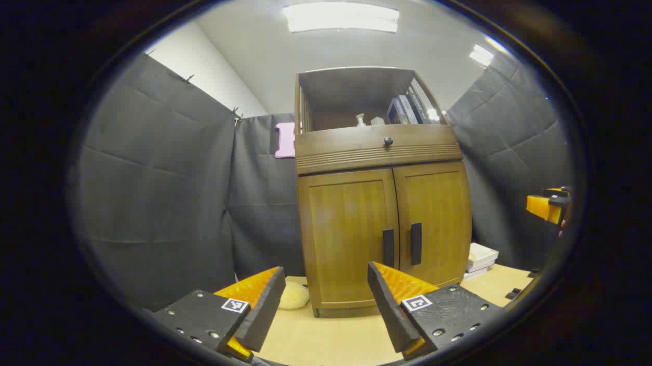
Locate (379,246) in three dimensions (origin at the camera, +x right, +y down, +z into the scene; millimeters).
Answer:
(112, 151, 309)

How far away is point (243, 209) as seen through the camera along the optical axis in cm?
77.9

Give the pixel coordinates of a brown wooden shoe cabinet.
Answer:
(381, 223)

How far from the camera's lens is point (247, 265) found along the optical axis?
748 millimetres

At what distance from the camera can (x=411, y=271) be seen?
28.5 centimetres

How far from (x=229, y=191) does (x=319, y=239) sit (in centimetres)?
68.7

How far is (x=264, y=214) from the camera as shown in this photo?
781mm

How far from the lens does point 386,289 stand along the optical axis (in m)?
0.082

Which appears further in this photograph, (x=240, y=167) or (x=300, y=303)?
(x=240, y=167)

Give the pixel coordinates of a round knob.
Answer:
[388, 141]

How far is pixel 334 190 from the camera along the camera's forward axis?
1.074ft

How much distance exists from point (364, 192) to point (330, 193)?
6.8 centimetres

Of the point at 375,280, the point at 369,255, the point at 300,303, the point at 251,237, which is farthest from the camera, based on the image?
the point at 251,237

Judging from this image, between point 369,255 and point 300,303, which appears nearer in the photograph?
point 369,255

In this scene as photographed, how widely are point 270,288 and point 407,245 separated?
0.306 meters

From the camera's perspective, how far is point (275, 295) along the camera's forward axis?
0.091 meters

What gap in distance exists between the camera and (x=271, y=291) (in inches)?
3.36

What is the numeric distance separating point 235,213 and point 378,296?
0.863m

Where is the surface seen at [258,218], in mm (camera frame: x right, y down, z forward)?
(-342, 205, 778)
